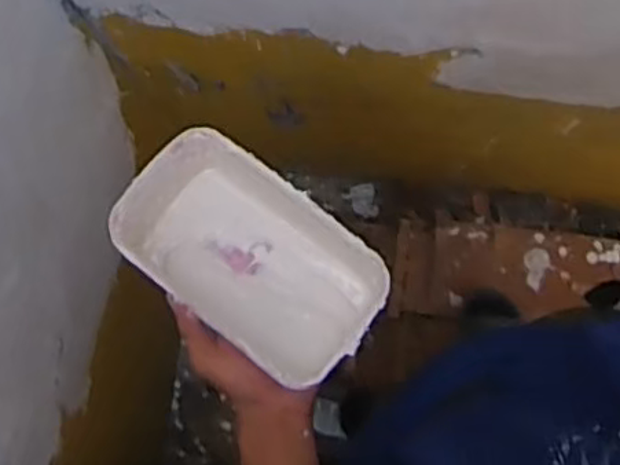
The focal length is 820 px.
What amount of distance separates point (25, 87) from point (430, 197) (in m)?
0.968

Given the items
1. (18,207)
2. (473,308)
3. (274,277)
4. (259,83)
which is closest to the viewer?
(274,277)

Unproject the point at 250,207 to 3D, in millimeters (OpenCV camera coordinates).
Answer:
(-47, -20, 647)

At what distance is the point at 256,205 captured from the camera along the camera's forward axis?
647mm

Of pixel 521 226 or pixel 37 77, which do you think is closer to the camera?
pixel 37 77

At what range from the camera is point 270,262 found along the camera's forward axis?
2.091 feet

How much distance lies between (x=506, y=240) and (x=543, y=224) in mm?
81

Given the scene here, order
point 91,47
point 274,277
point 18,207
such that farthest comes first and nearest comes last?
1. point 91,47
2. point 18,207
3. point 274,277

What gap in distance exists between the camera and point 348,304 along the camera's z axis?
622 mm

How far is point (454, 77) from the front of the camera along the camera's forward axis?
102.1cm

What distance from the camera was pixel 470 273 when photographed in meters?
1.618

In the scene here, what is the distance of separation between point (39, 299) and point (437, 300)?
0.875 metres

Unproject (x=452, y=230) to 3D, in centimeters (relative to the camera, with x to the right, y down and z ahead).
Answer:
(28.6, -0.4, 163.8)

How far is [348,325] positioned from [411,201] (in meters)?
1.072

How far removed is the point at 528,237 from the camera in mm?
1628

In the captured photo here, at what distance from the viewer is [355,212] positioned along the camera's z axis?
167.9 centimetres

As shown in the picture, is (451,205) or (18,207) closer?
(18,207)

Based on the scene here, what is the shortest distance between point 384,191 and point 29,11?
37.62 inches

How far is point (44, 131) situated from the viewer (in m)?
0.902

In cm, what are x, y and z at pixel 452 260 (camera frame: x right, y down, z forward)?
(28.3, 5.6, 162.1)

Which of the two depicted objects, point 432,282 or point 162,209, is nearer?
point 162,209

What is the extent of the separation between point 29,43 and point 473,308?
1.029 meters

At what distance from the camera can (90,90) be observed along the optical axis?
103.2cm
